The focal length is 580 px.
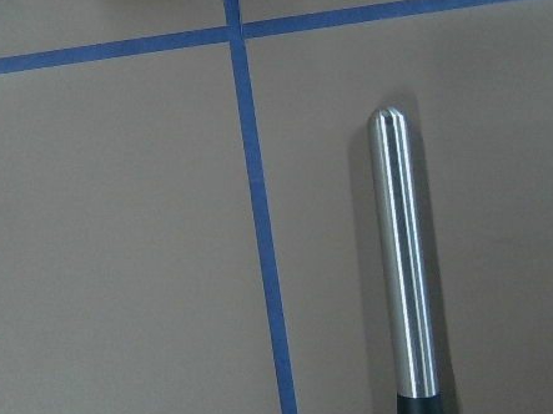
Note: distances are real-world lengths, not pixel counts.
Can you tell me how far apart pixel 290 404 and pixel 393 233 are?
126mm

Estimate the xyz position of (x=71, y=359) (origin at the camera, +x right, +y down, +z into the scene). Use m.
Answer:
(-0.129, 0.096, 0.364)

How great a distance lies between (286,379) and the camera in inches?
14.44

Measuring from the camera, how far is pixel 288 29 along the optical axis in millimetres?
361

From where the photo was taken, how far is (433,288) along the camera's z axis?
367 millimetres

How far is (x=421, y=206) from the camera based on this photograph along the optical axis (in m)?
0.36

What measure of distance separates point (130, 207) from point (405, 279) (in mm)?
174

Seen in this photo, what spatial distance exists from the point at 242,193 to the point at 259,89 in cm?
6.6

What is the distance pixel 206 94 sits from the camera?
0.36 metres

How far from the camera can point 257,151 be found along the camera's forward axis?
0.36 metres

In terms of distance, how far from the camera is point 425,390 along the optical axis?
1.141ft

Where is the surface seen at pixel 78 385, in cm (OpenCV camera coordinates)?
(-12.5, 11.3, 36.5)

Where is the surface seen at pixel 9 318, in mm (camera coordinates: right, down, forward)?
(-168, 70, 363)

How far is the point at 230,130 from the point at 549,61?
20.4 centimetres

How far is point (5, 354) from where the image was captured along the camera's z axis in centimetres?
36.3

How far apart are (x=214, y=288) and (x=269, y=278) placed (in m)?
0.04

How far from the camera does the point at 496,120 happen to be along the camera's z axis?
1.198ft

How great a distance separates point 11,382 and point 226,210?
0.571ft
